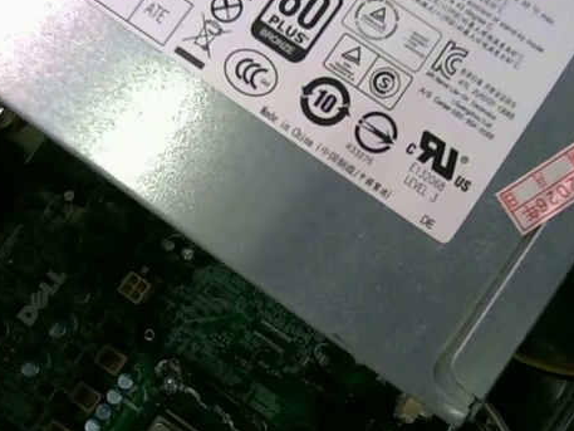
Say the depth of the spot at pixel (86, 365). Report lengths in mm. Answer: 209 mm
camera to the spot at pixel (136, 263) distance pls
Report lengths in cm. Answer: 21.2 cm
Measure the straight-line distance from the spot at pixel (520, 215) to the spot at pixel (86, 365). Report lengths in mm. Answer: 193 mm
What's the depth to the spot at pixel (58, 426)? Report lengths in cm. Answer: 20.3 cm
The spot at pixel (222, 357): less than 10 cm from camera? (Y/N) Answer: N
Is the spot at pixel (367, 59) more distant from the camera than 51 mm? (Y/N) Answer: Y
